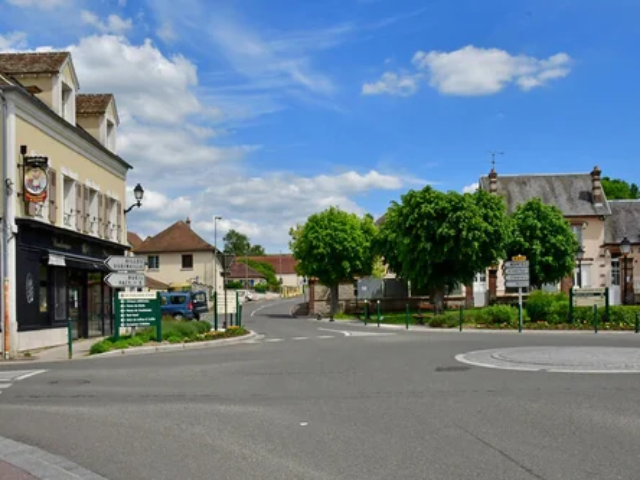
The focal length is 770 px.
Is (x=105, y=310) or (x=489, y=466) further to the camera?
(x=105, y=310)

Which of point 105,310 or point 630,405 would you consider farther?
point 105,310

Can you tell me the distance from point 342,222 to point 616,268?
2362 cm

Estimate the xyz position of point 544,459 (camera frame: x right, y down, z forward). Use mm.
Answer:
(2236, 2186, 7674)

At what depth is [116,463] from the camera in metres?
7.99

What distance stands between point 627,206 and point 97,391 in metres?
59.4

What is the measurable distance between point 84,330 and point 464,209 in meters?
19.7

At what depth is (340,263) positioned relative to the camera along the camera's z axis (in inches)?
2069

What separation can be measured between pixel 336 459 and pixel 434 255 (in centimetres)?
3203

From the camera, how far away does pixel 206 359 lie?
19220mm

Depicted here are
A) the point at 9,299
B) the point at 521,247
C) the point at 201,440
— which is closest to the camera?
the point at 201,440

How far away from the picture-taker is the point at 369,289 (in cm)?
5221

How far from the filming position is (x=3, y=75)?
78.7ft

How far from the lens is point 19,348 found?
72.5 ft

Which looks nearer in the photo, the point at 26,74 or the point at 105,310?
the point at 26,74

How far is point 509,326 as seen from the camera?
32.1 meters

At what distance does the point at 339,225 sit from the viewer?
173ft

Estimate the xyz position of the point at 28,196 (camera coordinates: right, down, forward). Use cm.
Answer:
(-825, -122, 2215)

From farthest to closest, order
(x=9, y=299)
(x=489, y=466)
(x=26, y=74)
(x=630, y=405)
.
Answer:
(x=26, y=74) > (x=9, y=299) > (x=630, y=405) > (x=489, y=466)

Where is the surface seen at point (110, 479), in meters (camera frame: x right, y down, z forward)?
(-1.98, 2.26, 7.37)

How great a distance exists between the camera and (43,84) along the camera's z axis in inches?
1023

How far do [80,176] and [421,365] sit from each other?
16.0 meters

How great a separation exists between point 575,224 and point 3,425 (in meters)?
56.4
